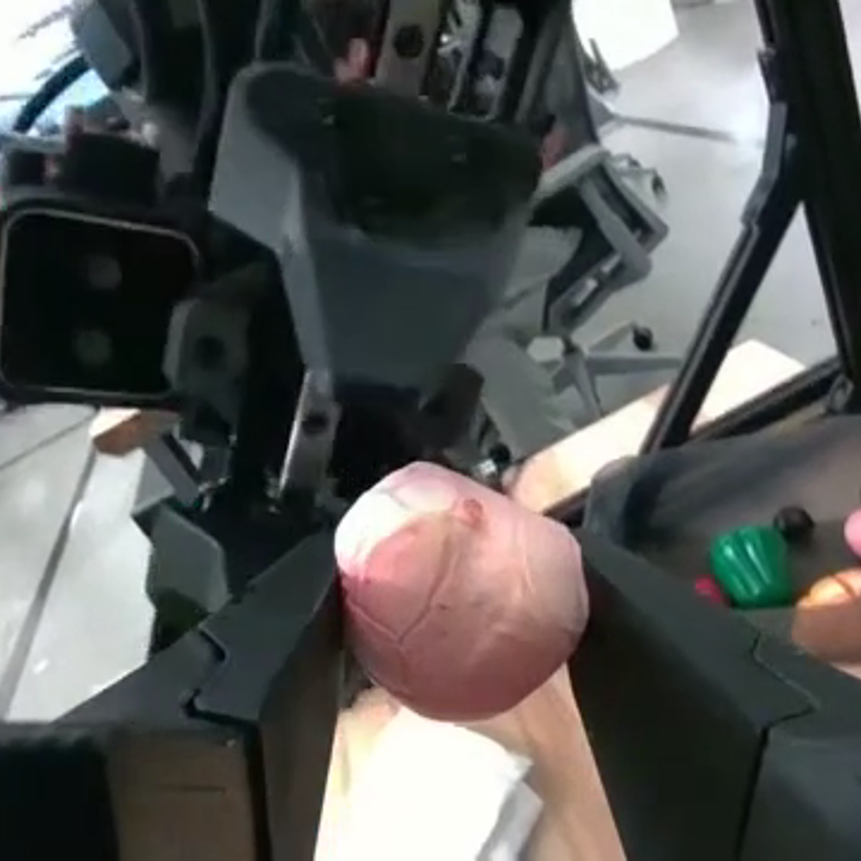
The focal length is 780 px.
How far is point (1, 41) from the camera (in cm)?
491.5
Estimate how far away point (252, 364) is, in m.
0.18
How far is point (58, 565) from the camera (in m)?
3.46
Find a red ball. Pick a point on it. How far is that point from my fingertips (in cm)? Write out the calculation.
Where the fingertips would meet: at (466, 572), depth ≈ 11.0 cm
Red ball: at (462, 565), depth ≈ 9.0 cm
Forward = object depth - fingertip depth = 9.0 - 11.0 = -2.0 cm
Right of the fingertips ≈ -0.2 cm
Down from the fingertips ≈ -0.4 cm
Total distance = sqrt(forward^2 + right^2 + down^2) = sqrt((-2.0)^2 + (-0.2)^2 + (-0.4)^2) = 2.0 cm
